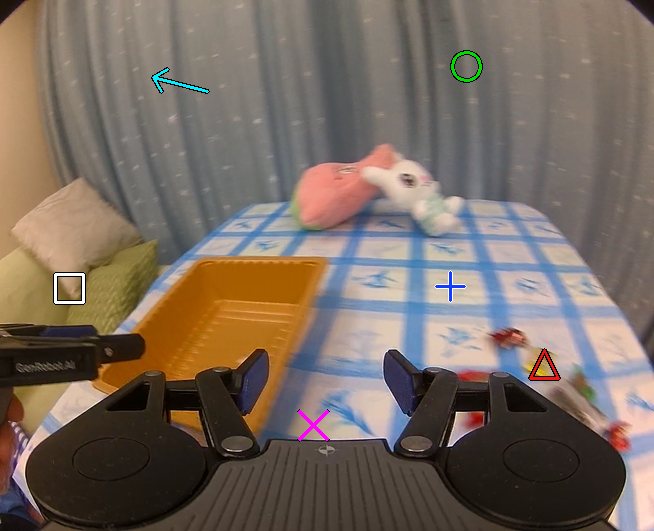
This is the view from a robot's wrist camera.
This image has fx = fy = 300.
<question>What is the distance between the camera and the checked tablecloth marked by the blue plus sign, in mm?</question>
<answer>422mm</answer>
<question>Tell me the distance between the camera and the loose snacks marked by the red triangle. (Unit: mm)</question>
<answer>267mm</answer>
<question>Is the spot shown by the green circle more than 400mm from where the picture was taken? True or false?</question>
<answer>true</answer>
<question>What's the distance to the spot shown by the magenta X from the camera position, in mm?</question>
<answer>274mm</answer>
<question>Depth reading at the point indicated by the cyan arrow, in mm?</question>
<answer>705mm</answer>
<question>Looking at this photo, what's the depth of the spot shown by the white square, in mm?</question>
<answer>788mm</answer>
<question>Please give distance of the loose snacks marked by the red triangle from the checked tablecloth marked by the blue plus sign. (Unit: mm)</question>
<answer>187mm</answer>
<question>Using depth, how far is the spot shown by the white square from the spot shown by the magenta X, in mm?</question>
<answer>1030mm</answer>
